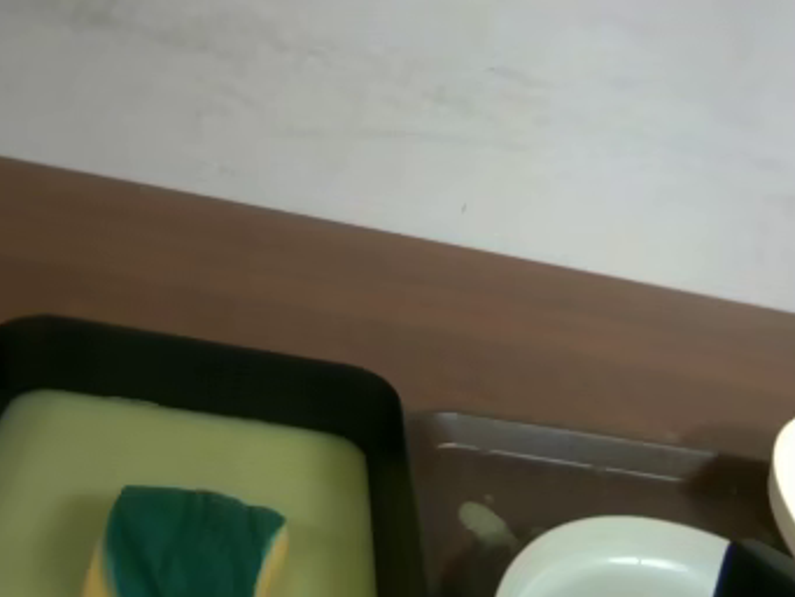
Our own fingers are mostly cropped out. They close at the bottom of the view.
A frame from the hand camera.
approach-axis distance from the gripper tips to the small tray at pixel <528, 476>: 0.25 metres
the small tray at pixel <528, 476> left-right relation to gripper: right
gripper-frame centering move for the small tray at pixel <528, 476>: 0.10 metres to the right and 0.18 metres down
